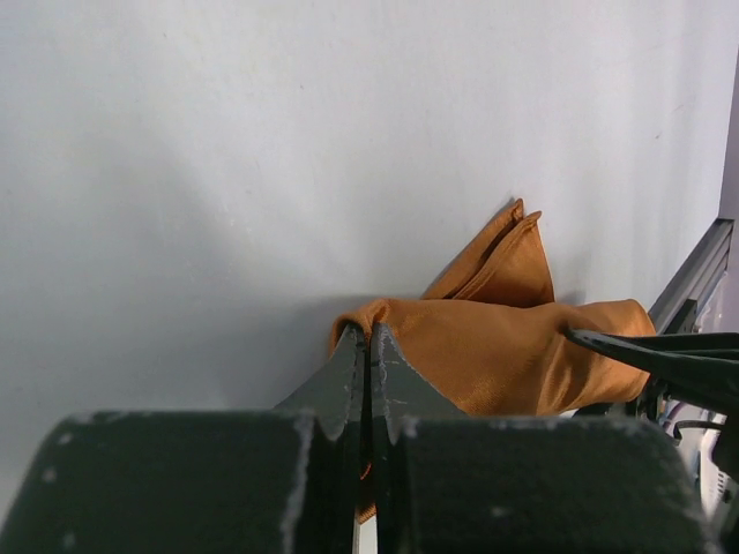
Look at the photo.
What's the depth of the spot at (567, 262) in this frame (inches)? The depth is 10.6 in.
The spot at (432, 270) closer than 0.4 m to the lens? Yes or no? Yes.
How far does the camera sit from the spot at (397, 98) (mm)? 152 mm, roughly.
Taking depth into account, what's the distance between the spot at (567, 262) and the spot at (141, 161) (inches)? Close to 9.5 in.
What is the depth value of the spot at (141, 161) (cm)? Roughly 10.1 cm.
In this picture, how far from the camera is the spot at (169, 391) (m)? About 0.114 m from the camera.
